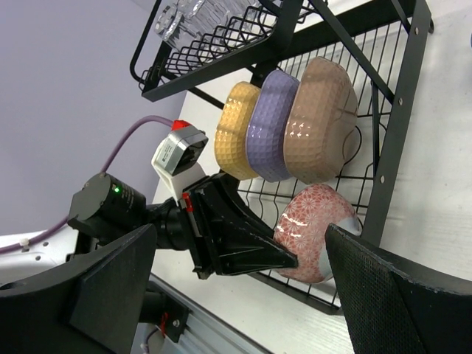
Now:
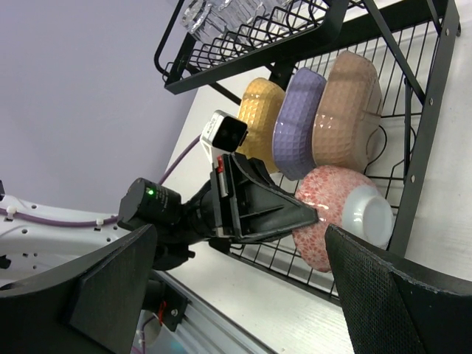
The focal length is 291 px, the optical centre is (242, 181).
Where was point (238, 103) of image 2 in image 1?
[221, 107]
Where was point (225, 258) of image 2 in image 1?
hidden
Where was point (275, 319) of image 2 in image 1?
[274, 323]
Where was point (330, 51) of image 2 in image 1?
[310, 50]
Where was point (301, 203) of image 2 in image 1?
moved
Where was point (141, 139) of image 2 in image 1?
[132, 151]
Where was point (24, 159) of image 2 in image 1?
[14, 180]
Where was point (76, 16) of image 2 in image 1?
[56, 33]
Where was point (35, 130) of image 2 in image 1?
[23, 150]
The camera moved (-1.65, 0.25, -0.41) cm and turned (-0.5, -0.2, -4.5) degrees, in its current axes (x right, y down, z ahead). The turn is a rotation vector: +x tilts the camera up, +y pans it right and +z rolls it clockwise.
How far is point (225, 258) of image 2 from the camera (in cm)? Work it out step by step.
Match in image 1: hidden, so can't triangulate
Depth ≈ 56.7 cm
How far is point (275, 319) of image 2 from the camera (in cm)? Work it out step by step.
Match in image 1: (274, 323)
Lens distortion: small
With the camera's turn undone = (274, 323) rotated by (0.5, 0.2, 4.5) degrees = (264, 322)
Parallax in x = 264 − 275 = -11 px
Pixels from centre = 264 − 242 = 22 px
Depth = (focal length × move right − pixels from centre × move ahead) / parallax = (291 × (-1.65) − 22 × (-0.41)) / (-11) = (-480.15 − (-9.02)) / (-11) = -471.13 / (-11) = 42.8 cm
